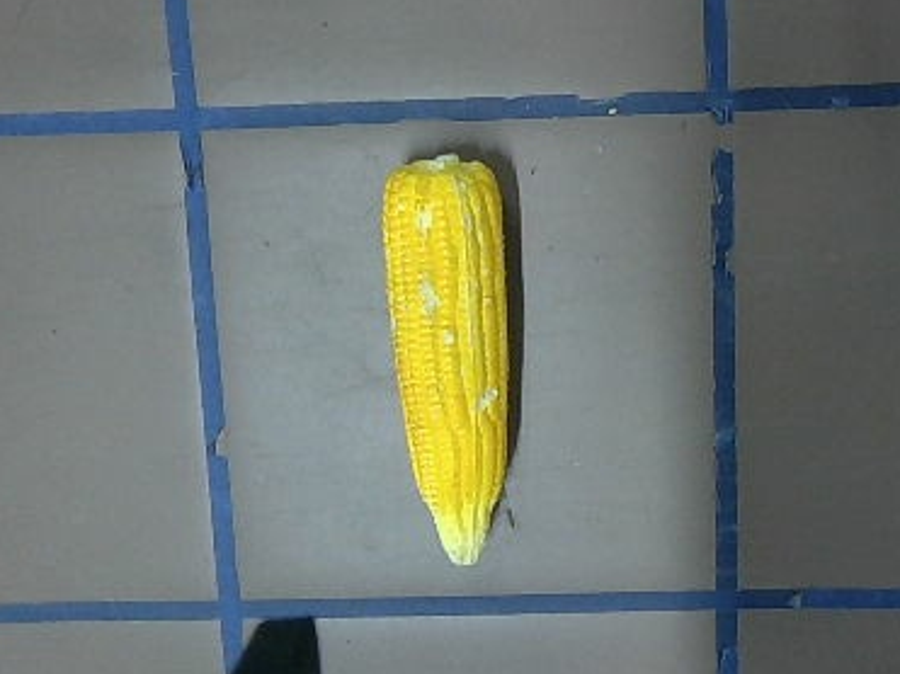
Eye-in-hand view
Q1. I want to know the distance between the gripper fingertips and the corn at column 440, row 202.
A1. 12.6 inches.

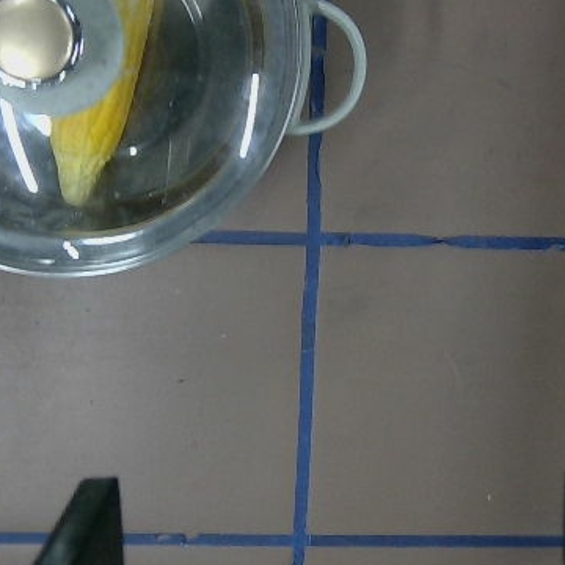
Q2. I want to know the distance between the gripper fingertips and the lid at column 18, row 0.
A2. 9.5 inches.

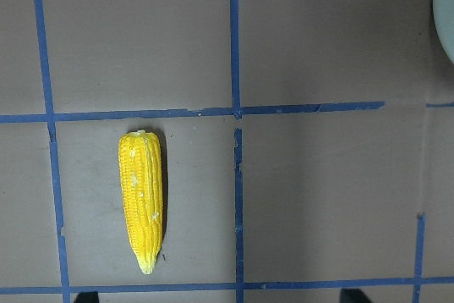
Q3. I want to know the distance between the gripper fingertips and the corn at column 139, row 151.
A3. 12.4 inches.

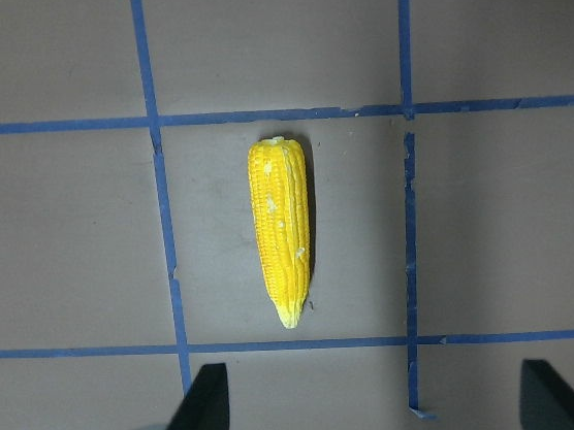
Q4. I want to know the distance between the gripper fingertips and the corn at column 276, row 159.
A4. 10.8 inches.

